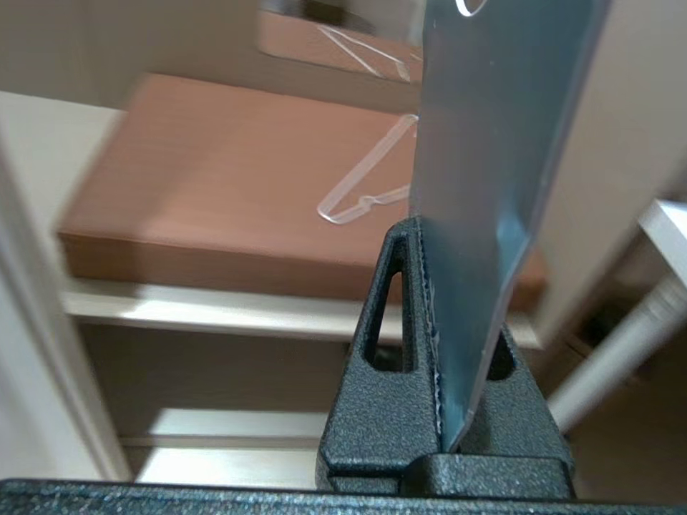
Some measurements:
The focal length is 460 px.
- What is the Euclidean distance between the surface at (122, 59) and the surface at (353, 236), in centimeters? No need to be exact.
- About 57 centimetres.
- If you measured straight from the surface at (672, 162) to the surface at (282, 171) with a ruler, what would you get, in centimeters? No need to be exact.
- About 53 centimetres.
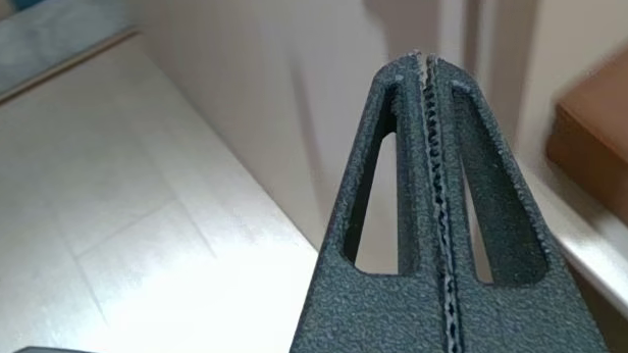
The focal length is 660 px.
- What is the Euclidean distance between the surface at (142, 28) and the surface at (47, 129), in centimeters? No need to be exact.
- About 28 centimetres.
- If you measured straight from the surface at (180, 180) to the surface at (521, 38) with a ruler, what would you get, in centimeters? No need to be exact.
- About 91 centimetres.
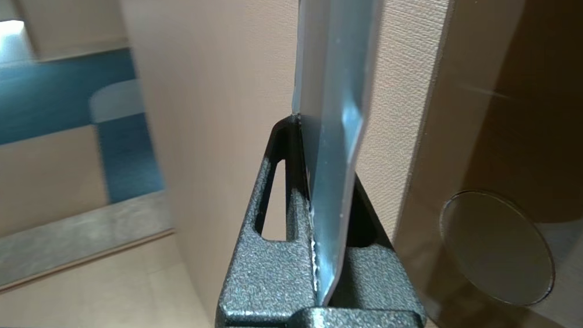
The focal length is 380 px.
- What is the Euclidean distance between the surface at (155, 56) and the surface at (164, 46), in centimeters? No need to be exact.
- About 11 centimetres.
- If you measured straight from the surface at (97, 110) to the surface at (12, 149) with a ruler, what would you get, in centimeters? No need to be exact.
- About 45 centimetres.
